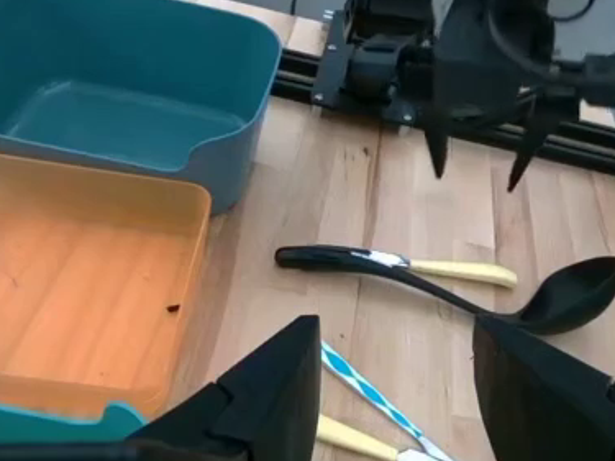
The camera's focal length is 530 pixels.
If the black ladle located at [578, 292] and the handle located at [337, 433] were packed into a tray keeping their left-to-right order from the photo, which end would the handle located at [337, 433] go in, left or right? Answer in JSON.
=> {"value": "left"}
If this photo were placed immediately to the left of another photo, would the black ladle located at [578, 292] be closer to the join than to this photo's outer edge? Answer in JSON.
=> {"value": "yes"}
